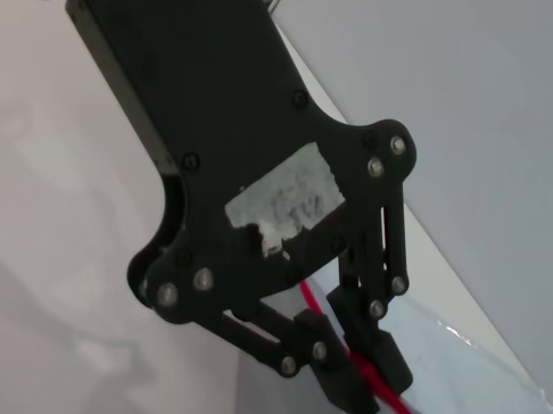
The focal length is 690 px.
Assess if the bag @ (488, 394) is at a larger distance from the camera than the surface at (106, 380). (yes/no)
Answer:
Yes.
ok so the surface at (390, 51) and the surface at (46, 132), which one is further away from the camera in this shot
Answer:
The surface at (390, 51).
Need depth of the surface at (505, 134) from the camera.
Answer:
About 441 mm.
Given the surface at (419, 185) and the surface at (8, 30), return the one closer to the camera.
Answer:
The surface at (8, 30).
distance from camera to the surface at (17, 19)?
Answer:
About 387 mm.
